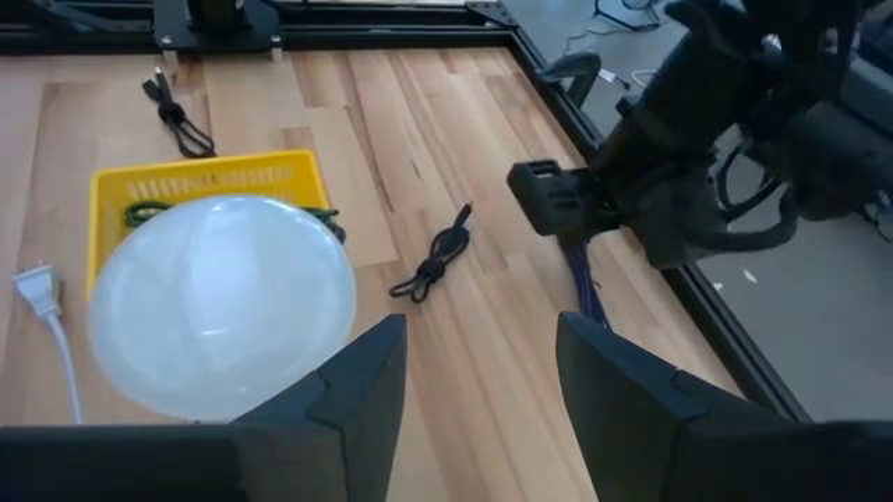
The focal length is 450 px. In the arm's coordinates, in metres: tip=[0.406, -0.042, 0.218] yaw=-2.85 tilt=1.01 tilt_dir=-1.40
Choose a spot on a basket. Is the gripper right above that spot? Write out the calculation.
Basket: at (276, 175)
Where the gripper would land: (394, 491)
Gap right in the picture ≈ -0.115 m
Gap up in the picture ≈ 0.221 m
Picture right, in the arm's axes = (cos(yaw), sin(yaw)) = (cos(-2.85), sin(-2.85)) = (-0.958, -0.287)
Picture up, in the arm's axes = (-sin(yaw), cos(yaw)) = (0.287, -0.958)
Move = gap right * picture right + gap up * picture up = -0.115 * (-0.958, -0.287) + 0.221 * (0.287, -0.958) = (0.174, -0.179) m
Target = tip + move = (0.406, -0.042) + (0.174, -0.179) = (0.580, -0.221) m
Length of the move = sqrt(0.174^2 + (-0.179)^2) = 0.250 m
Lined up (within 0.02 m)? 0.250 >= 0.02, so no
